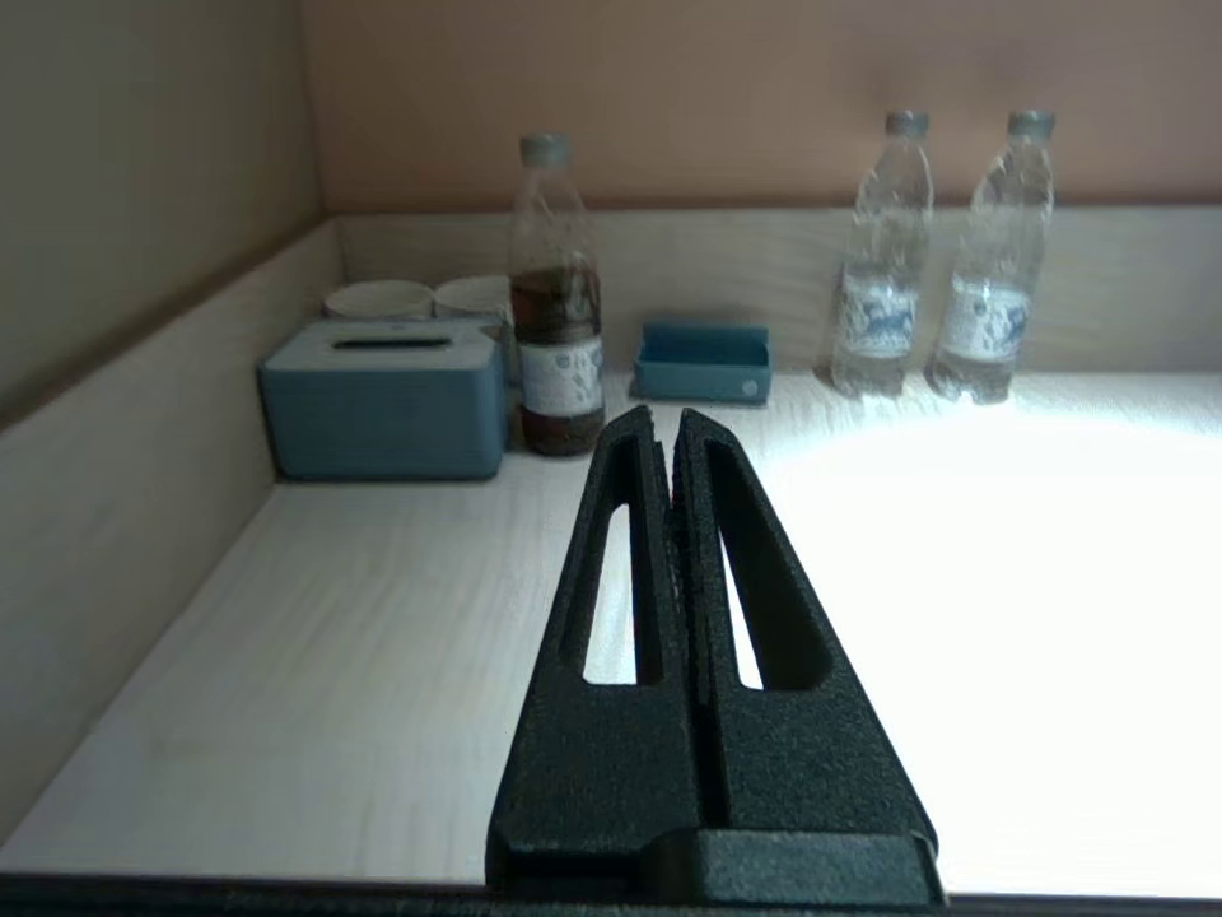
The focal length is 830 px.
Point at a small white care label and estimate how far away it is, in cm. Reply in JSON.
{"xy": [563, 392], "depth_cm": 60.7}
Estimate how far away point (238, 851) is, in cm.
33.8
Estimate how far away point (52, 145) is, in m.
0.390
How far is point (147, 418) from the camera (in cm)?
44.6
